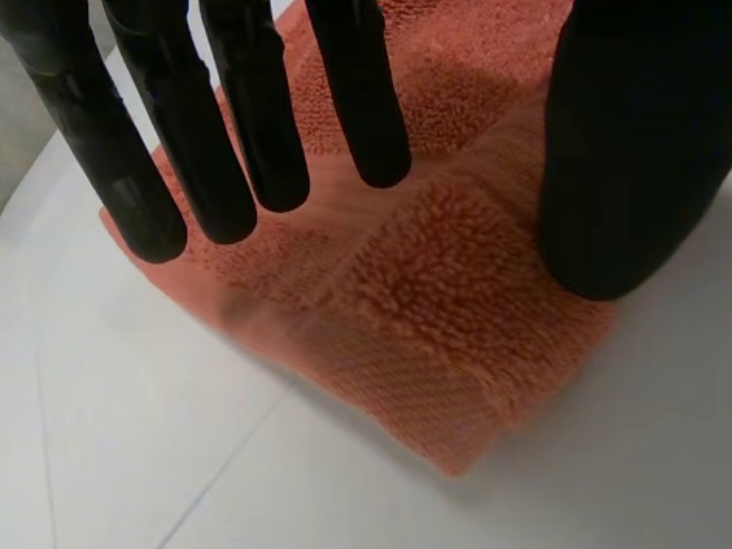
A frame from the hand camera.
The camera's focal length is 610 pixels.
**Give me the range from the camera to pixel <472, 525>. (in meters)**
~0.124 meters.

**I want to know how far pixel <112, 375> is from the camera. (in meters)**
~0.255 meters.

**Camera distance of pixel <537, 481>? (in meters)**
~0.120 meters.

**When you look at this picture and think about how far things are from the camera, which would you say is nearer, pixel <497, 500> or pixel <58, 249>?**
Pixel <497, 500>.

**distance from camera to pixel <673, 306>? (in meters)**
~0.119 meters.

